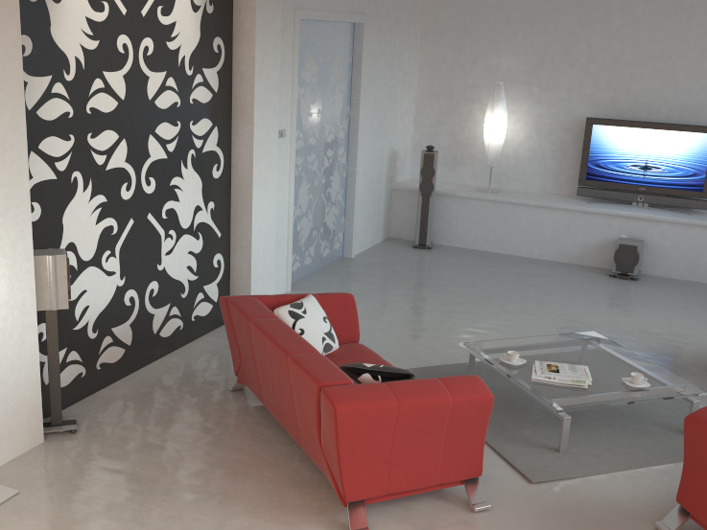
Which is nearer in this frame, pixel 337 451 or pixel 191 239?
pixel 337 451

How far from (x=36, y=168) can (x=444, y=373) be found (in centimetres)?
316

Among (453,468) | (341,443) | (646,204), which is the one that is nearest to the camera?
(341,443)

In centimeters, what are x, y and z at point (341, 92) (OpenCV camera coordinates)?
(-12, -176, 871)

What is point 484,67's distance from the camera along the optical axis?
10.1 m

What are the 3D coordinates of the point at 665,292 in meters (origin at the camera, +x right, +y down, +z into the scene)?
(3.10, 0.28, 8.65)

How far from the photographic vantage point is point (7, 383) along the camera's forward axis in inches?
179

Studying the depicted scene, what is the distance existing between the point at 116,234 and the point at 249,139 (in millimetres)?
1535

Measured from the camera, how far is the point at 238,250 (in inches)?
272

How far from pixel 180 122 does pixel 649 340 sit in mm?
4218

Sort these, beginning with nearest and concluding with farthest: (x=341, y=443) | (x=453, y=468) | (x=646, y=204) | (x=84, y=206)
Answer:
1. (x=341, y=443)
2. (x=453, y=468)
3. (x=84, y=206)
4. (x=646, y=204)

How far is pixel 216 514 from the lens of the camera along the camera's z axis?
4.27 meters

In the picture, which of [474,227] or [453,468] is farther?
[474,227]

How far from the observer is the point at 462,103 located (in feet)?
33.8

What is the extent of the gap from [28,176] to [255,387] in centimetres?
184

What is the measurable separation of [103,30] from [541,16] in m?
5.99

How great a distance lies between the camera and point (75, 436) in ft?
16.3

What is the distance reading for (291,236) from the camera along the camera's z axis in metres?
7.88

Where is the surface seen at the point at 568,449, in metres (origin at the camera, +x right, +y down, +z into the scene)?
(1.29, 1.12, 5.18)

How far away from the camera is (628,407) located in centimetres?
583

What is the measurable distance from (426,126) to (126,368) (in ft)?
19.1

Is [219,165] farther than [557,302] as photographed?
No

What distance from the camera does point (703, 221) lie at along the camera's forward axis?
8.91 m
